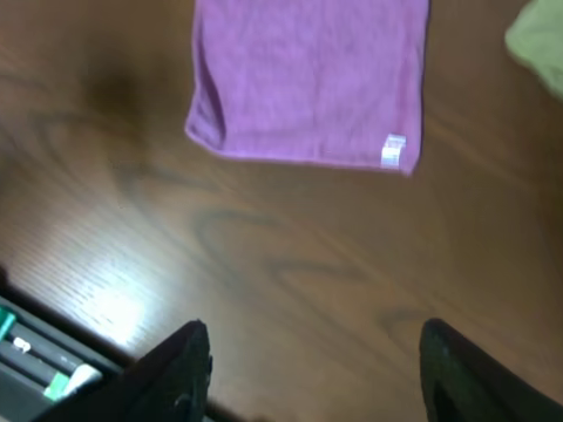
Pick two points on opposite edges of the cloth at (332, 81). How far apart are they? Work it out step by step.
Physical span ≈ 26.0 cm
Endpoints: (195, 75), (420, 86)
Span in the image = √((420 − 195)² + (86 − 75)²) = 225 px
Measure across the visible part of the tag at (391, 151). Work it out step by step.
Physical span ≈ 3.9 cm
Endpoints: (387, 167), (397, 135)
Span in the image = √((397 − 387)² + (167 − 135)²) = 34 px
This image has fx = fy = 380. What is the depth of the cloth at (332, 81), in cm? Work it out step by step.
Distance from the camera = focal length × physical span ÷ span in the image = 380 × 26.0 ÷ 225 = 43.9 cm
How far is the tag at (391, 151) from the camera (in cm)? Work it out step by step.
Distance from the camera = focal length × physical span ÷ span in the image = 380 × 3.9 ÷ 34 = 43.6 cm
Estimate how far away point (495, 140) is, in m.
0.455
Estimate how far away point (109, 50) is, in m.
0.433
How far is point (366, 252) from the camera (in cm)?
43.1
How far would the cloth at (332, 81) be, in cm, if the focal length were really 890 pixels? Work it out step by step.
Distance from the camera = focal length × physical span ÷ span in the image = 890 × 26.0 ÷ 225 = 102.8 cm
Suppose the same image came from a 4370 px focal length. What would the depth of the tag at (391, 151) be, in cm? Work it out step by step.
Distance from the camera = focal length × physical span ÷ span in the image = 4370 × 3.9 ÷ 34 = 501.3 cm
